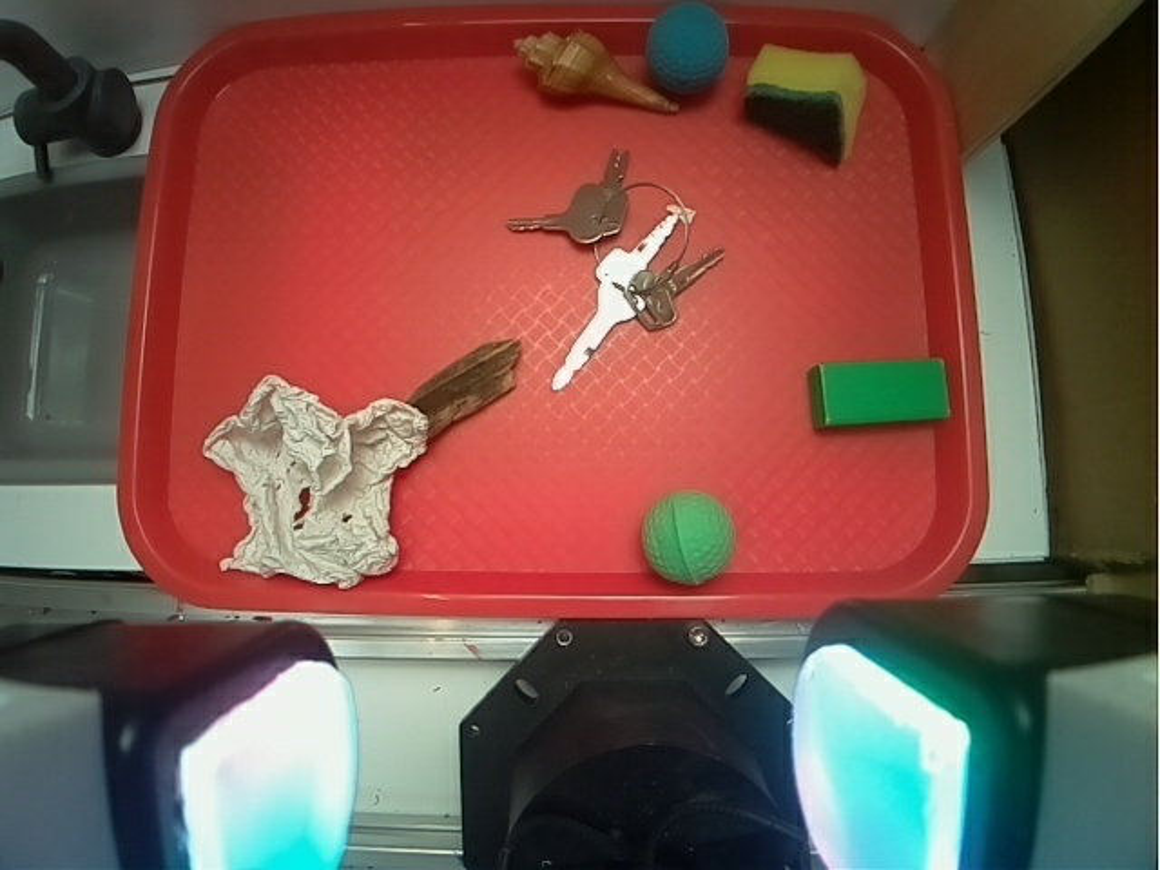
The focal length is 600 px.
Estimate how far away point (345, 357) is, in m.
0.294
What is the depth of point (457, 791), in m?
0.282
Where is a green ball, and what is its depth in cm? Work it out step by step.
Location: (691, 539)
Edges: (688, 492), (688, 586)
Size in the image = 586 − 492 = 94 px
Physical size ≈ 4.1 cm
Distance from the camera = focal length × physical size / size in the image = 600 × 4.1 / 94 = 26.2 cm
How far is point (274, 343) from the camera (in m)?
0.295
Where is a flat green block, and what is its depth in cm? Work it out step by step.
Location: (879, 390)
Edges: (811, 397), (949, 390)
Size in the image = √((949 − 811)² + (397 − 390)²) = 138 px
Physical size ≈ 6.5 cm
Distance from the camera = focal length × physical size / size in the image = 600 × 6.5 / 138 = 28.3 cm
